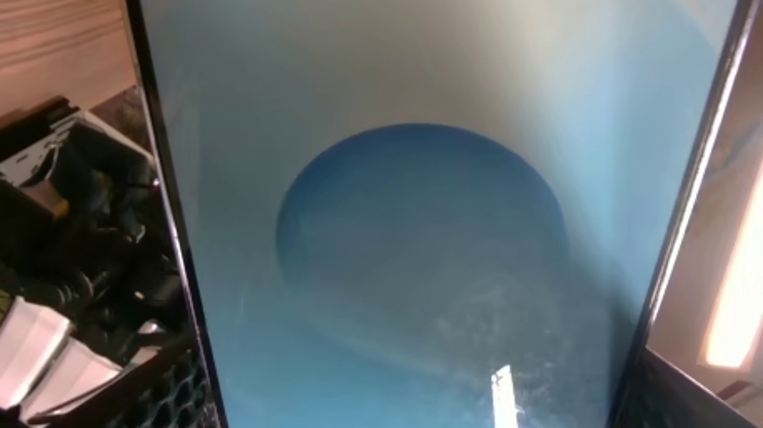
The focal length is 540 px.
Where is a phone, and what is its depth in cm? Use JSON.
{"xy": [437, 55], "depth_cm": 7.0}
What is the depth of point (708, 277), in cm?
258.8
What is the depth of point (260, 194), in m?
0.08
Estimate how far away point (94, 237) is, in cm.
45.9
